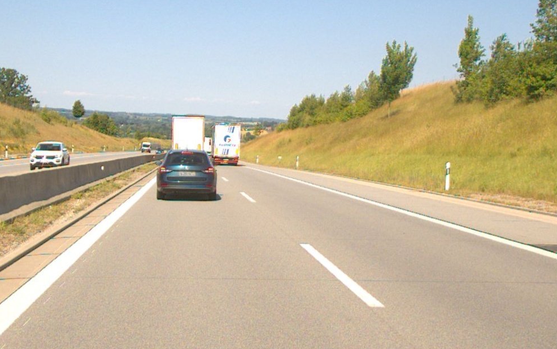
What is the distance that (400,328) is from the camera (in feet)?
26.1

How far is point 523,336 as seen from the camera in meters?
7.86

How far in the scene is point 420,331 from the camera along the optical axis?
793 cm

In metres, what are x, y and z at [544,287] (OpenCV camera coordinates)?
(3.05, 1.23, 10.79)

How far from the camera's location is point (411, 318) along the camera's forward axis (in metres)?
8.52

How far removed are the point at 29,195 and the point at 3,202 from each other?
8.82 feet

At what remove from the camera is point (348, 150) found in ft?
259

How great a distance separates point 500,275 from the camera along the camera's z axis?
11699mm

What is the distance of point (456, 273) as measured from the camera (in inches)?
466

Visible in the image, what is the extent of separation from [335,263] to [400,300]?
2.89m

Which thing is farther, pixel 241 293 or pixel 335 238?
pixel 335 238

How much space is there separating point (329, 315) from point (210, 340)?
1.63 metres

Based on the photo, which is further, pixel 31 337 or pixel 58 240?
pixel 58 240

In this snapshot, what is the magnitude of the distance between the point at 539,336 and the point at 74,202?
1739 cm

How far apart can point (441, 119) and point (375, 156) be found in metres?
5.24

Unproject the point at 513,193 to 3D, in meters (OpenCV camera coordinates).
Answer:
(7.87, 0.60, 31.31)

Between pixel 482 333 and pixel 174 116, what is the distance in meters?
64.4

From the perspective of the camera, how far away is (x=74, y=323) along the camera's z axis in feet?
25.5

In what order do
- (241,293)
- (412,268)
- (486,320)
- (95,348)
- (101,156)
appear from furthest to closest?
1. (101,156)
2. (412,268)
3. (241,293)
4. (486,320)
5. (95,348)

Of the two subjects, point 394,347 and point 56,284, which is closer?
point 394,347

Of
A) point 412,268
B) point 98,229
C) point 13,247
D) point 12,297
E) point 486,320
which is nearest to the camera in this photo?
point 486,320

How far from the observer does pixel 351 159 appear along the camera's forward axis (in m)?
69.4

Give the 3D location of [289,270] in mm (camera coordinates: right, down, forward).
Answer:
(138, 1164, 11744)
